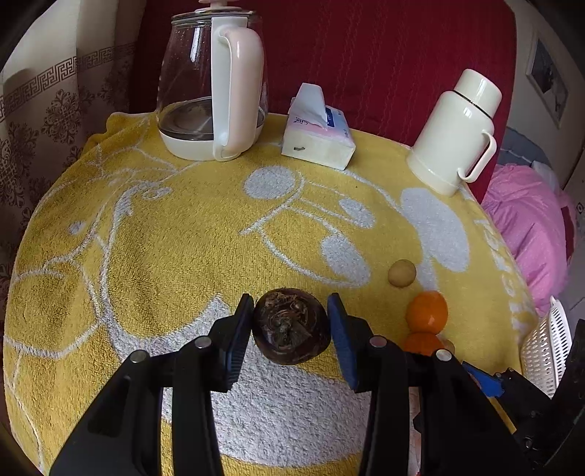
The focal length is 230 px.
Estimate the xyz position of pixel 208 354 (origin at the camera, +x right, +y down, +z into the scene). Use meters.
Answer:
(-0.029, 0.041, 0.070)

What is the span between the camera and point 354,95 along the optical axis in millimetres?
659

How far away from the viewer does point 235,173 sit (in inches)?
9.41

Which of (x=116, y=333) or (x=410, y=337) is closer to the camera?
(x=116, y=333)

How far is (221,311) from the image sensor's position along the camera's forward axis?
0.487ft

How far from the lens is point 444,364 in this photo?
5.7cm

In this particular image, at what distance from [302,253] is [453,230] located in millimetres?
248

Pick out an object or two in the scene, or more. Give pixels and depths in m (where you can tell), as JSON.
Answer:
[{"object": "white basket", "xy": [547, 348]}, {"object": "yellow towel", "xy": [183, 256], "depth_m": 0.164}, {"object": "dark brown round fruit", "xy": [291, 327], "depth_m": 0.102}]

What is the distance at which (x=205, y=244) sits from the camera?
0.176 meters

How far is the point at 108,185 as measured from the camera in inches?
7.30

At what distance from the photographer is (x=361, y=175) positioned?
0.295 m

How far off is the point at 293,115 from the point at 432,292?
25.4 centimetres

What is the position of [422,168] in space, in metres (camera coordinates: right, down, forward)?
(0.241, -0.133, 0.343)

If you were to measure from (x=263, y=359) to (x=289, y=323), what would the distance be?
54mm

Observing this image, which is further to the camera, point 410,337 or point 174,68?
point 174,68

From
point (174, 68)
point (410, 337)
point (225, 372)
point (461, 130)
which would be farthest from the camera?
point (461, 130)

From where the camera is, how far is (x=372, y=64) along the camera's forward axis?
1.903ft

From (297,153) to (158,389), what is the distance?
283 millimetres
